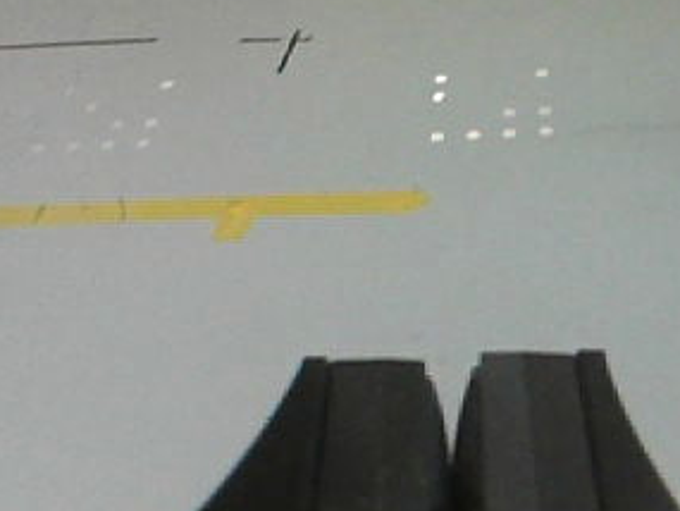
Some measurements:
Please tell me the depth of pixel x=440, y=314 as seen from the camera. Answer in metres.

Approx. 1.412 m

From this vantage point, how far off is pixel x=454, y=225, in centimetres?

Approx. 153.1 cm

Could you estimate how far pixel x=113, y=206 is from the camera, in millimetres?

Approx. 1671 mm

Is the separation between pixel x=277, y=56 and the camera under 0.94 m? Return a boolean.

False

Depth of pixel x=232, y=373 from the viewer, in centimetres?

Approx. 138.6 cm

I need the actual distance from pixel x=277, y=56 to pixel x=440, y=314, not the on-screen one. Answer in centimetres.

Approx. 69.1 cm

